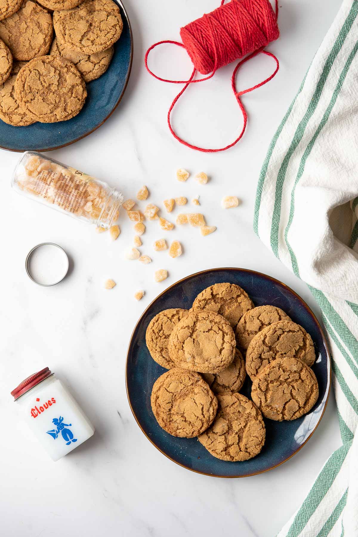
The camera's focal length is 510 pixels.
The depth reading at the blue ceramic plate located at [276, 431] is 496 mm.
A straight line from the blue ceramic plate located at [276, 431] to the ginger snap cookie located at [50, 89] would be 391 mm long.
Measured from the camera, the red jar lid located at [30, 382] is 485 mm away.
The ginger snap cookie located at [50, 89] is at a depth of 487 mm.
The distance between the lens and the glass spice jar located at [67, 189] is 495 mm.
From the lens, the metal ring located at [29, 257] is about 524 mm away.
